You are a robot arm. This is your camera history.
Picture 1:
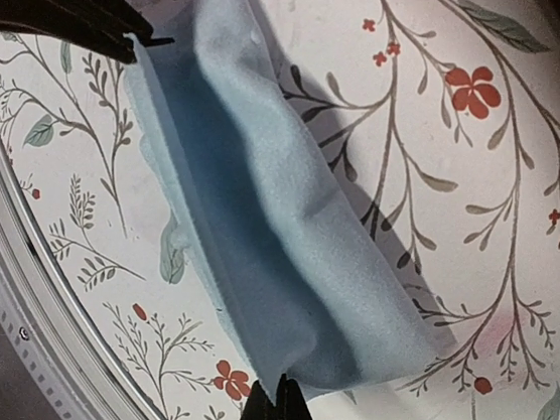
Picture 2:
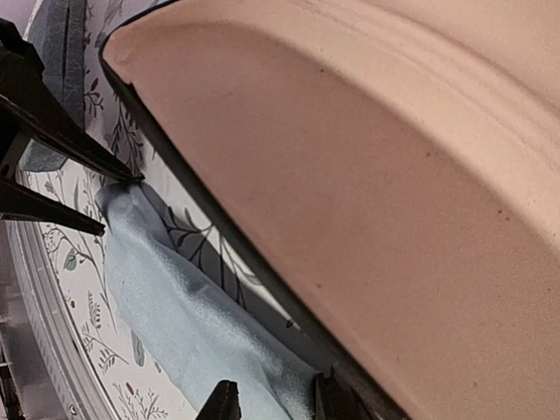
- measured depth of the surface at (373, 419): 3 inches
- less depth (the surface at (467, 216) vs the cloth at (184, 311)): the surface at (467, 216)
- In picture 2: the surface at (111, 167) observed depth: 5 inches
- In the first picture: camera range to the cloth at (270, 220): 4 inches
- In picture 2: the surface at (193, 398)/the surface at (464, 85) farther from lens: the surface at (193, 398)
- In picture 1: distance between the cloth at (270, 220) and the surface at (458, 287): 2 inches
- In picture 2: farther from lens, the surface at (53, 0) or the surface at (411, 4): the surface at (53, 0)
